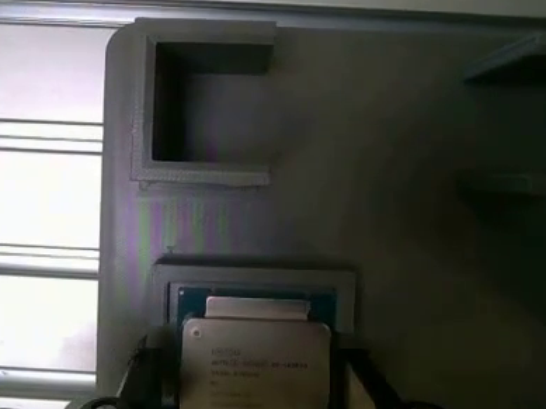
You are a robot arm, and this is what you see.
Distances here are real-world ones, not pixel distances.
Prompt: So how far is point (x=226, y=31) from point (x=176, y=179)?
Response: Roughly 37 mm

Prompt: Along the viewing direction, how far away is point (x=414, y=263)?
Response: Roughly 175 mm

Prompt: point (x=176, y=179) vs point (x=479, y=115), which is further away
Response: Point (x=479, y=115)

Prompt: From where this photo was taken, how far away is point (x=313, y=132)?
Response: Roughly 170 mm

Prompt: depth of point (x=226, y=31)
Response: Roughly 130 mm

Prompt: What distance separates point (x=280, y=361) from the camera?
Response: Roughly 158 mm

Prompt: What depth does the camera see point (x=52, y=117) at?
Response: Roughly 167 mm

